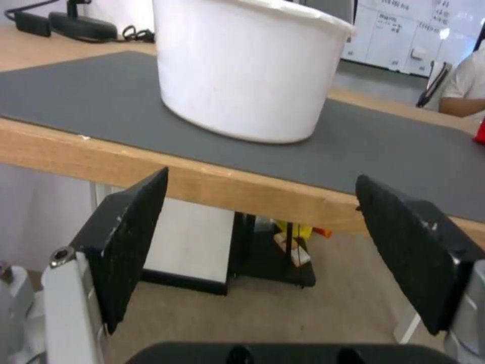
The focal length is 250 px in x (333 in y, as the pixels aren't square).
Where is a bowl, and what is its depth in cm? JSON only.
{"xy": [242, 76], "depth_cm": 21.5}
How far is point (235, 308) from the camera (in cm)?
111.7
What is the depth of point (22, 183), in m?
0.904
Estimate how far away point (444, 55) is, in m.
2.762
